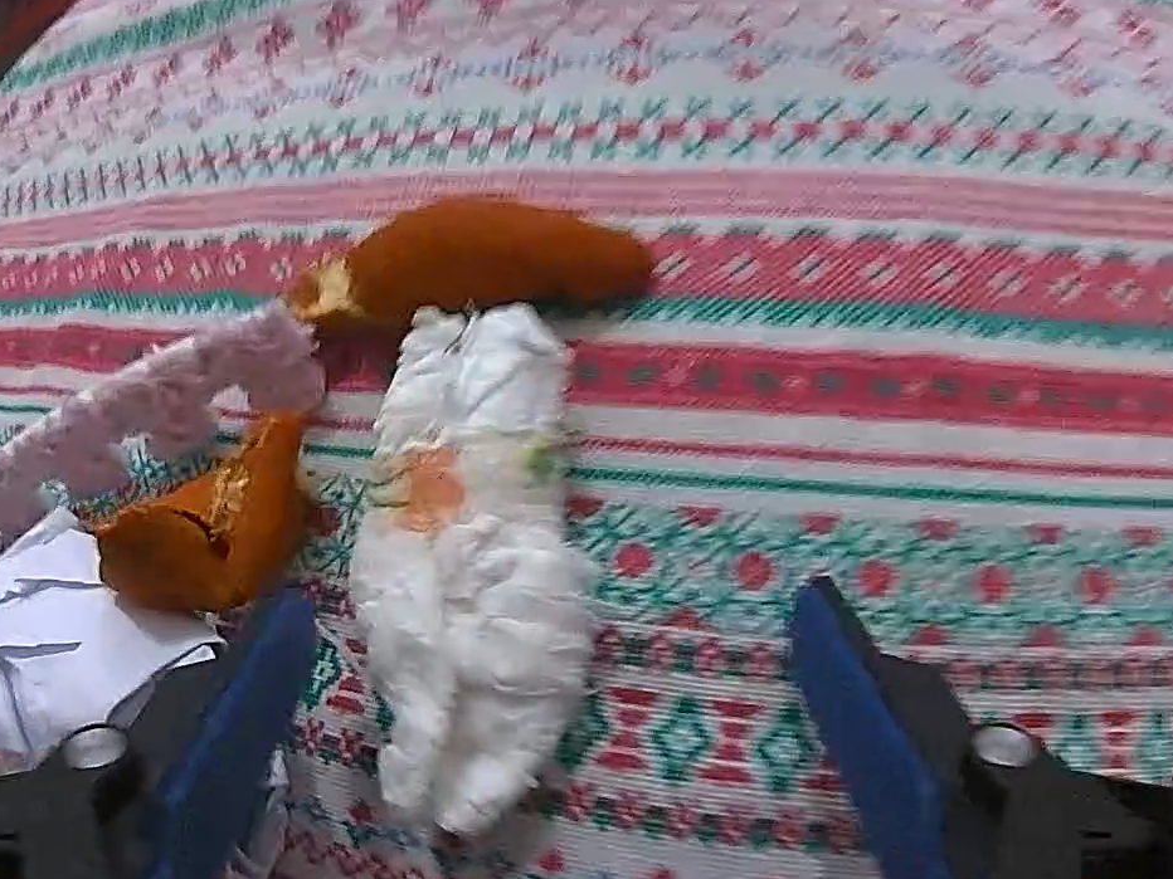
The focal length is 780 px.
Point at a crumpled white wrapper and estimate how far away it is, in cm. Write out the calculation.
Location: (477, 569)
Edges: (349, 578), (589, 569)
Size in the image = √((589 − 349)² + (578 − 569)²) = 240 px
Actual size ≈ 3.9 cm
Distance = focal length × actual size / size in the image = 780 × 3.9 / 240 = 12.7 cm
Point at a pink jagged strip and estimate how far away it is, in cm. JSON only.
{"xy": [107, 438], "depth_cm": 15.7}
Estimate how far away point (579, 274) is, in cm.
15.9
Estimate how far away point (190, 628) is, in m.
0.12
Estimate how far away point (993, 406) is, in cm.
13.3
